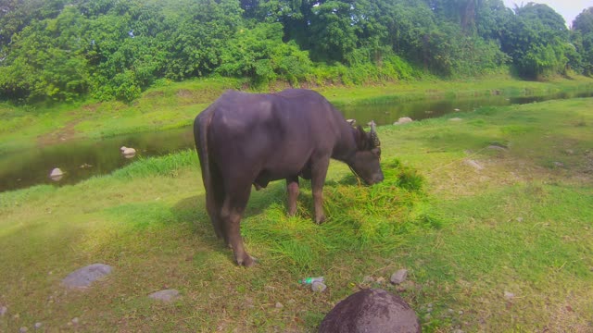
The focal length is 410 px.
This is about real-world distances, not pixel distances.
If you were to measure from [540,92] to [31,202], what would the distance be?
35911 mm

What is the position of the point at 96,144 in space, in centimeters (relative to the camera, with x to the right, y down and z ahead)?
(-858, -94, 1752)

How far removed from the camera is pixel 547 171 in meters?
7.02

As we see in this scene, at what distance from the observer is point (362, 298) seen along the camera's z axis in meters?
3.13

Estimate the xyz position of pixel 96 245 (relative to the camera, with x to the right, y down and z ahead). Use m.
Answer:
(-2.48, 0.98, 5.06)

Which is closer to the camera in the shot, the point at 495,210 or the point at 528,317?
the point at 528,317

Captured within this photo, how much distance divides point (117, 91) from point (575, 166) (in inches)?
906

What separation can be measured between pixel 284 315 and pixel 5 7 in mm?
33127

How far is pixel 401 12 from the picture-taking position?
126 feet

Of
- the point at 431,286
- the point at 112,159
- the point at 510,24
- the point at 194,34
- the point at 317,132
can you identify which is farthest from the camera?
the point at 510,24

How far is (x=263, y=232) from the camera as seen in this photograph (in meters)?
4.89

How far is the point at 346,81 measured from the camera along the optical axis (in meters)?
33.3

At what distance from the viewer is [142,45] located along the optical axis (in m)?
26.5

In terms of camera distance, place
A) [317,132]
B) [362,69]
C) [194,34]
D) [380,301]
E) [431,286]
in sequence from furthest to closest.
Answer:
[362,69], [194,34], [317,132], [431,286], [380,301]

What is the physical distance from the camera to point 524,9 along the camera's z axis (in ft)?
179

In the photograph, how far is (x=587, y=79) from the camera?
47656 mm

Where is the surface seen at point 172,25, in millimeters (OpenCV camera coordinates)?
(-8316, -9500, 27391)

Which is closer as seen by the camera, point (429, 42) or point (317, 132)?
point (317, 132)

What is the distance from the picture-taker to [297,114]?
457cm

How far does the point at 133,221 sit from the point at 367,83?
104 feet

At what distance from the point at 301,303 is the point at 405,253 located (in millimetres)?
1323

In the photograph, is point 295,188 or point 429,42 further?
point 429,42

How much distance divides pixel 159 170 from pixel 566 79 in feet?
164
